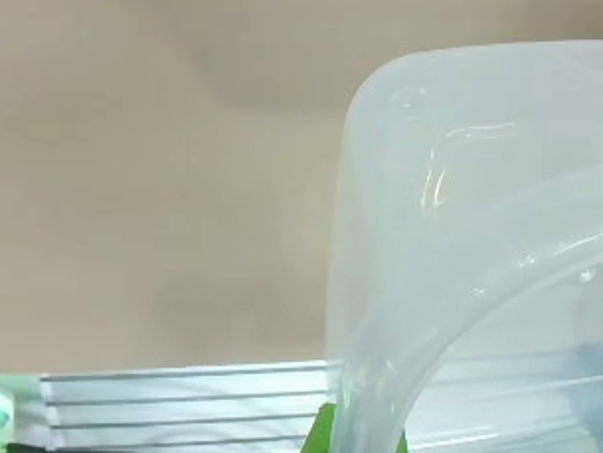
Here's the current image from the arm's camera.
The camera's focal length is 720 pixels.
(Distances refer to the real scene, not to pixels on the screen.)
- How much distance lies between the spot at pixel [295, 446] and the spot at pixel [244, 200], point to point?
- Best guess: 39.0 centimeters.
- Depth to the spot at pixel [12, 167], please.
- Its depth is about 31.5 centimeters.
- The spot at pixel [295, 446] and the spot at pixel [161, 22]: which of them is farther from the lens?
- The spot at pixel [295, 446] lies farther out.
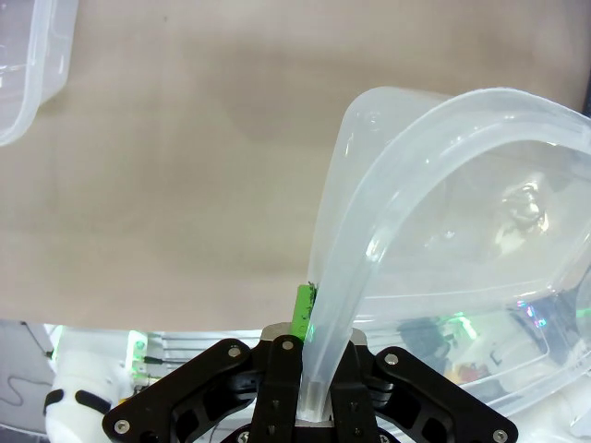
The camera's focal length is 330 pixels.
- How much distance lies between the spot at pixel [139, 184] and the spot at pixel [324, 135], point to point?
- Best guess: 17.6 centimeters.
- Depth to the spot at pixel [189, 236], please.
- Its depth is about 32.2 centimeters.
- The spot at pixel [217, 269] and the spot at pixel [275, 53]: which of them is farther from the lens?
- The spot at pixel [217, 269] lies farther out.
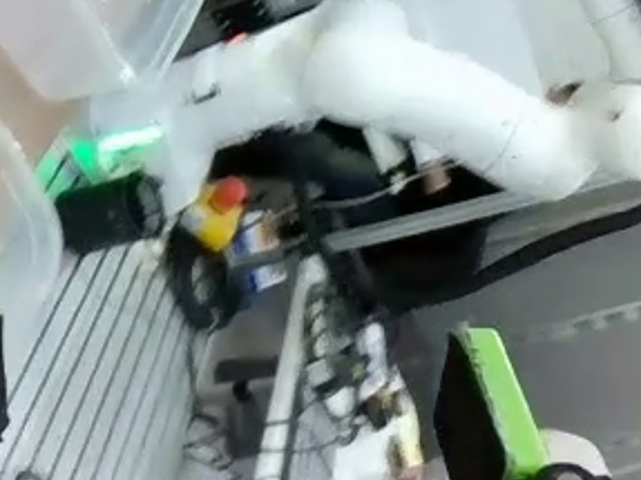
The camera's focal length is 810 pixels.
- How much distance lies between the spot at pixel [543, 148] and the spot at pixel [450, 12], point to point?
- Best guess: 150.4 centimeters.
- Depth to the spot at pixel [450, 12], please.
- Its depth is about 224.4 centimeters.
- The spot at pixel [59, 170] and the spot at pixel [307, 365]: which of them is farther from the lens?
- The spot at pixel [307, 365] lies farther out.
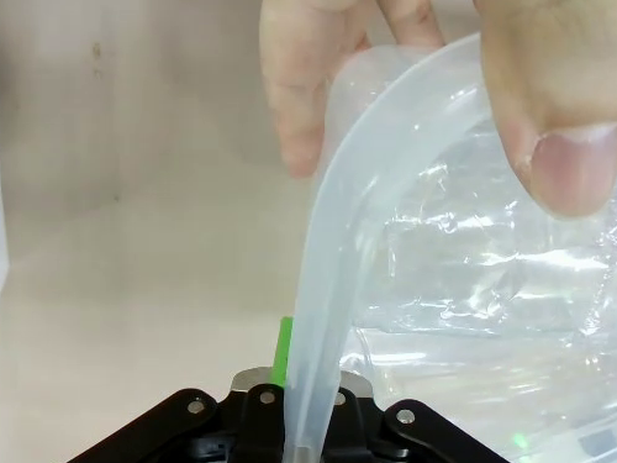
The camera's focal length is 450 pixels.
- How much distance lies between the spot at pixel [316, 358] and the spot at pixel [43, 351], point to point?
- Best guess: 30.2 centimeters.
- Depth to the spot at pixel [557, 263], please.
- Its depth is about 22.9 centimeters.
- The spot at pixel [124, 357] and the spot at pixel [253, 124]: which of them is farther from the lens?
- The spot at pixel [124, 357] lies farther out.
